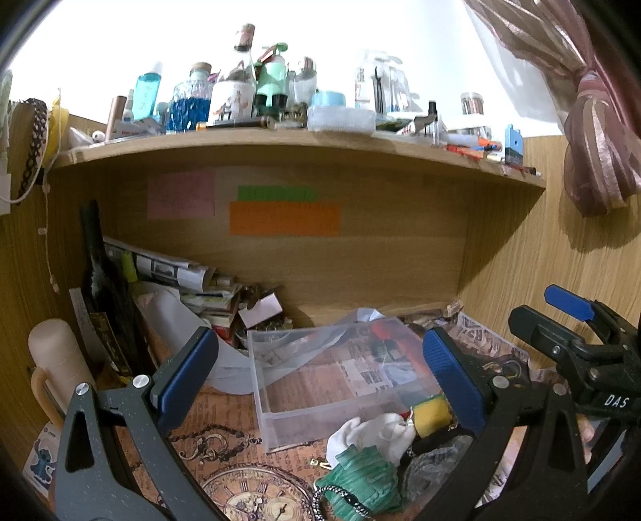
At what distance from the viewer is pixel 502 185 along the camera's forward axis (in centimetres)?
37.8

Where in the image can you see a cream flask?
(56, 360)

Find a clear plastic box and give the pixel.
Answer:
(339, 372)

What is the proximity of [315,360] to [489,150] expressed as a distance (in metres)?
0.430

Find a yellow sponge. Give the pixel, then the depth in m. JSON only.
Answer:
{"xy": [430, 413], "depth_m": 0.186}

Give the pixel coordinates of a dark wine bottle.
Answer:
(106,287)

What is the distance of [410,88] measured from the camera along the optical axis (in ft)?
1.393

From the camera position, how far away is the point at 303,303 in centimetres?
49.7

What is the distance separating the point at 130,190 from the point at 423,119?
51.1 centimetres

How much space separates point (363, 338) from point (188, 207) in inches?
16.38

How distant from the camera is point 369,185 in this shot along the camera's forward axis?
0.453 meters

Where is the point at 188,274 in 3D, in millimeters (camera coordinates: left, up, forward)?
(188, -23, 314)

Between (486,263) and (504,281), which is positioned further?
(486,263)

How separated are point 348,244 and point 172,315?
0.340m

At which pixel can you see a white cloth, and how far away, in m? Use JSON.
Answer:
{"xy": [370, 432], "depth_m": 0.196}

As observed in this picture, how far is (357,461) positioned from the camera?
0.525 feet

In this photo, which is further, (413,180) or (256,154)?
(413,180)

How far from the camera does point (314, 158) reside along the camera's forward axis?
32.6 cm

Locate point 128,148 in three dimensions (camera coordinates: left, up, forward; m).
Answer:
(0.203, 0.116, 0.180)

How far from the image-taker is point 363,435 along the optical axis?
199 mm

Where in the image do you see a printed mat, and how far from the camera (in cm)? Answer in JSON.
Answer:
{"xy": [224, 449], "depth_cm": 20.8}

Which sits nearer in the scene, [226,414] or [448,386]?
[448,386]

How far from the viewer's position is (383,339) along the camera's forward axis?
0.448 metres
